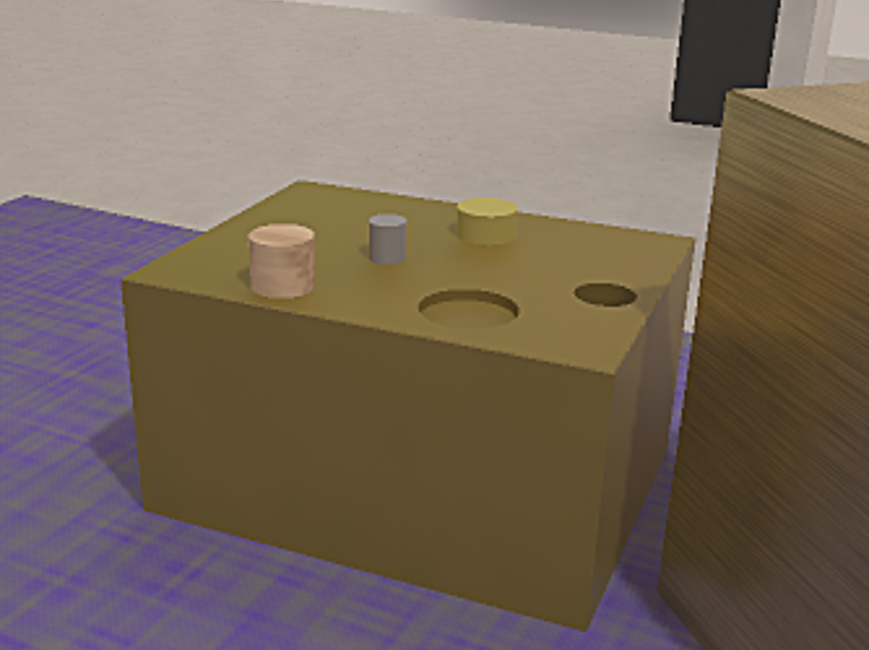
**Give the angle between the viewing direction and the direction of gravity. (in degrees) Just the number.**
66

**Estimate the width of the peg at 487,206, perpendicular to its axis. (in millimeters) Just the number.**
18

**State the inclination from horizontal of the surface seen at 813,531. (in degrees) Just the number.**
90

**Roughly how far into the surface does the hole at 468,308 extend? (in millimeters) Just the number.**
3

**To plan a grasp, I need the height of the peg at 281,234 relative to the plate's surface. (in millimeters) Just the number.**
15

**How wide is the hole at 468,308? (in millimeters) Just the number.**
27

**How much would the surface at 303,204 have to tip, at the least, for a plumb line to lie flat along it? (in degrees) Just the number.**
90

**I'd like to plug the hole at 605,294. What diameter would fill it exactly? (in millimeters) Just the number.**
17

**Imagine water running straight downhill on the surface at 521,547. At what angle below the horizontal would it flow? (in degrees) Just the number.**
90

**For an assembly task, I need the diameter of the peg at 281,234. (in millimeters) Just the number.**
17

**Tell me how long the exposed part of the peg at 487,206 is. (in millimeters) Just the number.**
9

